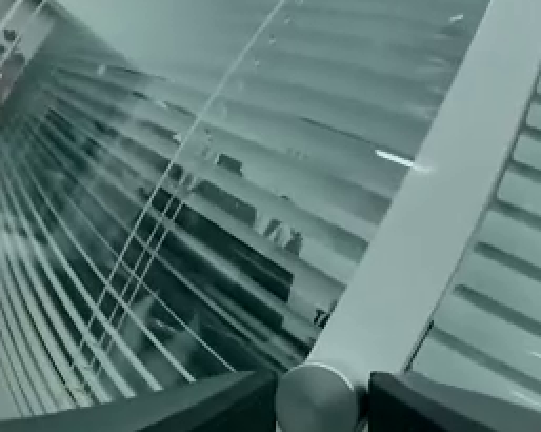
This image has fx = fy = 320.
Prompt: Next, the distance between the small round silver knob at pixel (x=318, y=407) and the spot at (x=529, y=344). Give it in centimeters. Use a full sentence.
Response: Measured point to point, the small round silver knob at pixel (x=318, y=407) and the spot at (x=529, y=344) are 8.3 cm apart.

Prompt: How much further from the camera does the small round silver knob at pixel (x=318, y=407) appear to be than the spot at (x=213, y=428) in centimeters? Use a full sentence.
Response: The distance from the camera to the small round silver knob at pixel (x=318, y=407) exceeds that to the spot at (x=213, y=428) by 3.4 cm.

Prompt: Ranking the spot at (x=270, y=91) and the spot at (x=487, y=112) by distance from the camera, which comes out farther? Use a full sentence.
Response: Depth comparison of the spot at (x=270, y=91) and the spot at (x=487, y=112): the farther is the spot at (x=270, y=91).

